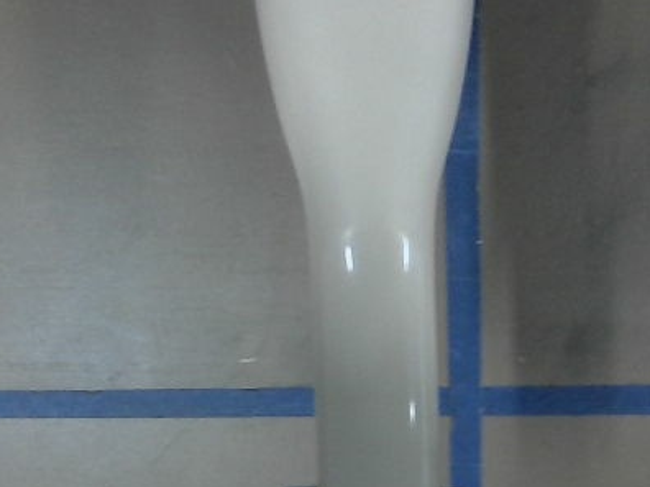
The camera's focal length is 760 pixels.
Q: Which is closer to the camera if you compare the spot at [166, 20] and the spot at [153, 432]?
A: The closer one is the spot at [166, 20].
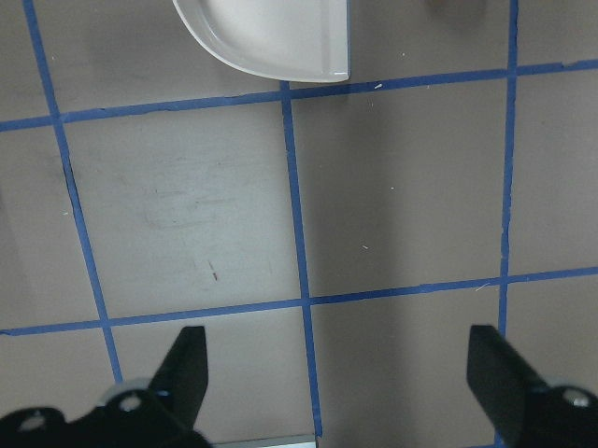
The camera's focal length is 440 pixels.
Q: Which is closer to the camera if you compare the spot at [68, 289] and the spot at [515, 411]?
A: The closer one is the spot at [515, 411].
